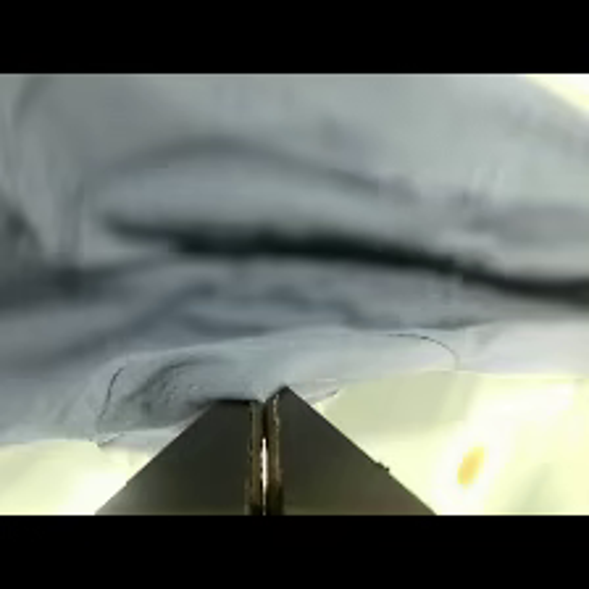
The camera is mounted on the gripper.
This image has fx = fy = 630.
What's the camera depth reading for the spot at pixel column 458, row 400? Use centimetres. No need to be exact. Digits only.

48

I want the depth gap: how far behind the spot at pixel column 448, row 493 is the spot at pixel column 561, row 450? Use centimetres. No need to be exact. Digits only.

10

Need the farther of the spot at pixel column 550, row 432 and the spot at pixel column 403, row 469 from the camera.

spot at pixel column 550, row 432

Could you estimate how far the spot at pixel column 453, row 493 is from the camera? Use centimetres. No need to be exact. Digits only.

51

